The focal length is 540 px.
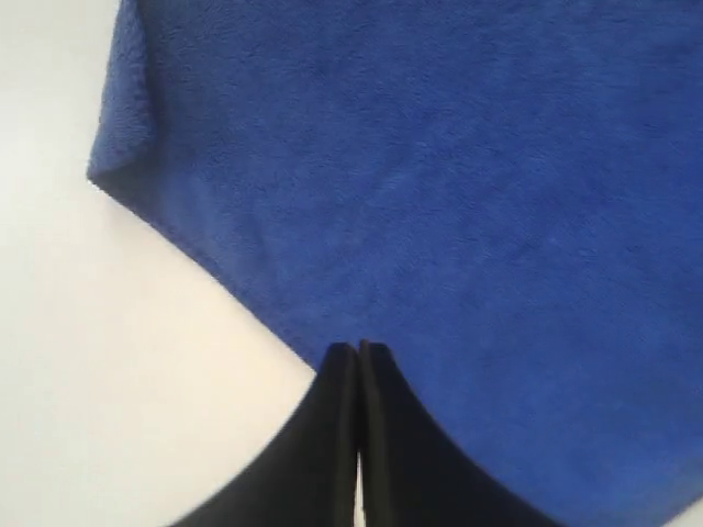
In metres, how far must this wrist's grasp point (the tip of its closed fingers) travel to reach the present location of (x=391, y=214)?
0.099

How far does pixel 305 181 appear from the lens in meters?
0.211

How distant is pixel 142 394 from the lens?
236 millimetres

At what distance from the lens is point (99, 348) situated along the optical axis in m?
0.237

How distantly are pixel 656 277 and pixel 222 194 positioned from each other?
0.165m

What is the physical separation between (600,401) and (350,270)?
10.7cm

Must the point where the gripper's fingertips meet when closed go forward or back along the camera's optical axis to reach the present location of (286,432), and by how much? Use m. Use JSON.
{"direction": "back", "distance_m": 0.038}

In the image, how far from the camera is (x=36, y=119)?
22.7 cm

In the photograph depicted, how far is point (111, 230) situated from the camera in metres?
0.228

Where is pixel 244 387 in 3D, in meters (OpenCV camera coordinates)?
(-0.044, 0.062, 0.228)

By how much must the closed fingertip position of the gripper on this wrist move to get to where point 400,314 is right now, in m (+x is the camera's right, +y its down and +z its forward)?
(0.019, -0.002, 0.096)

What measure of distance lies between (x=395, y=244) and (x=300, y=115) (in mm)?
61

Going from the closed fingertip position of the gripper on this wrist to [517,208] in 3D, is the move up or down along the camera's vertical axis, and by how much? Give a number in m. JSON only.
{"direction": "up", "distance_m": 0.043}

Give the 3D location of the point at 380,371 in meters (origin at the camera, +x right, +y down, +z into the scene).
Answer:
(0.006, 0.024, 0.100)

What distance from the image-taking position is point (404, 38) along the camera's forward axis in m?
0.194

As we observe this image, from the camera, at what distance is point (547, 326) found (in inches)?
8.16

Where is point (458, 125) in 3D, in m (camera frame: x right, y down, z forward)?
(0.040, -0.042, 0.198)

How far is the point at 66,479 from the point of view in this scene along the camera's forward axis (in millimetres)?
249

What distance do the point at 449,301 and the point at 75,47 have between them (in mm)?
181

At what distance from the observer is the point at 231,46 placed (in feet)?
0.665

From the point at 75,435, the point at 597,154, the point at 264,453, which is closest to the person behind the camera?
the point at 264,453

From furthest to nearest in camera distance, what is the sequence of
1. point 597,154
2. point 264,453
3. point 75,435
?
point 75,435
point 597,154
point 264,453

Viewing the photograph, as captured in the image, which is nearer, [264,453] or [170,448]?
[264,453]

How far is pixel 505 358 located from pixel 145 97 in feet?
0.565

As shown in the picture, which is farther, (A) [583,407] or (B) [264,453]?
(A) [583,407]

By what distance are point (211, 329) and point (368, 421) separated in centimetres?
15.4

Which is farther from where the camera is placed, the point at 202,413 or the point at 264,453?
the point at 202,413
